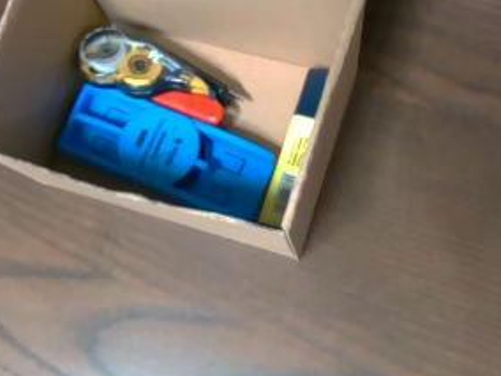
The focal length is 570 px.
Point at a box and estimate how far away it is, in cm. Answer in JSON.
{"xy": [251, 4], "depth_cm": 34.1}
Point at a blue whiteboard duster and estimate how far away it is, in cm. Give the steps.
Pixel: (177, 154)
Edge pixels: (71, 115), (263, 191)
Apparent size = sqrt((263 - 71)**2 + (191 - 115)**2) = 206 px
True size ~ 14.1 cm
Distance = focal length * true size / apparent size = 570 * 14.1 / 206 = 39.0 cm
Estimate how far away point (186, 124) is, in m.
0.373
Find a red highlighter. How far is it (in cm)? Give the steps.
Pixel: (200, 106)
Edge pixels: (161, 93), (223, 114)
Apparent size = sqrt((223 - 161)**2 + (114 - 93)**2) = 65 px
True size ~ 4.4 cm
Distance = focal length * true size / apparent size = 570 * 4.4 / 65 = 38.6 cm
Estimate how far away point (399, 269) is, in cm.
37.0
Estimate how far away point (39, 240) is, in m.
0.404
